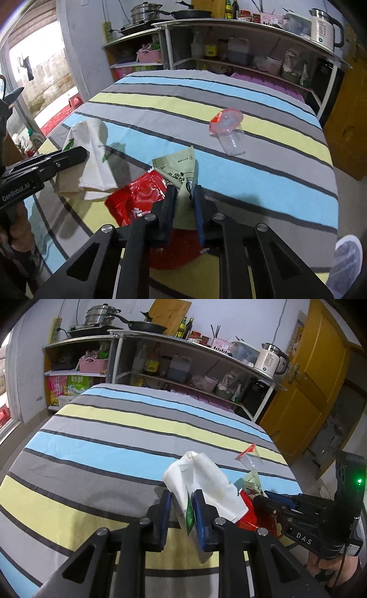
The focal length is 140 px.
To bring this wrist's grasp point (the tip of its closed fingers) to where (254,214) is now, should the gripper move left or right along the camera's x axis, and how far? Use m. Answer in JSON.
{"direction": "right", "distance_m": 0.067}

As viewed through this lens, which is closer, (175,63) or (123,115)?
(123,115)

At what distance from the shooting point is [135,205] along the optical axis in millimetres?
125

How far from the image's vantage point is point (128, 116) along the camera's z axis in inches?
9.20

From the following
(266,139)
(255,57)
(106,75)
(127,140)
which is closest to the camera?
(266,139)

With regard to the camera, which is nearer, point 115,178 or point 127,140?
point 115,178

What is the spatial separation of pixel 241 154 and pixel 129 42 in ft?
4.429

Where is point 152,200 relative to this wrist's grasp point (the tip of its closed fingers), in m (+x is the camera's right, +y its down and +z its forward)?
(-0.029, 0.007, -0.003)

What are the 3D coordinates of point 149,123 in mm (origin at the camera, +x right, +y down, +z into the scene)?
(-51, -48, 212)

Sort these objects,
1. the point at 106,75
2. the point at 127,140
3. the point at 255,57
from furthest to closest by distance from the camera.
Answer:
the point at 106,75 > the point at 255,57 > the point at 127,140

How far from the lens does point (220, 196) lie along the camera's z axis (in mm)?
130

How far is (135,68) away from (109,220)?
1253 mm

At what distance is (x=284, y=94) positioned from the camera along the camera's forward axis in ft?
0.840

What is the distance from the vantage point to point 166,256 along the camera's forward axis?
0.094 meters

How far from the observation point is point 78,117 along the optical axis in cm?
26.7

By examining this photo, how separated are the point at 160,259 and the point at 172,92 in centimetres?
28.0

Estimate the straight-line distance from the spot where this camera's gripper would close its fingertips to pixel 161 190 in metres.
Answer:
0.021

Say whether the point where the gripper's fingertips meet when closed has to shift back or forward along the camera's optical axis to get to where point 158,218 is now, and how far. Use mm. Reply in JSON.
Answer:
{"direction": "back", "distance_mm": 52}

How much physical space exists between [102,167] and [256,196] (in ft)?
0.495

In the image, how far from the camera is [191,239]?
101mm

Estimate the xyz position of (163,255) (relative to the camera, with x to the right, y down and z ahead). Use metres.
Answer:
(-0.015, 0.082, 0.094)

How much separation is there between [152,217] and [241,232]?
0.171ft

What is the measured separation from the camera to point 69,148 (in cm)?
12.4

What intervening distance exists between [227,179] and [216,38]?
1.101m

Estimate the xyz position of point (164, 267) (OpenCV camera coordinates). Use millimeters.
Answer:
(-15, 93, 89)

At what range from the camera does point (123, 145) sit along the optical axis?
0.188 metres

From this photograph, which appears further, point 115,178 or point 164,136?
point 164,136
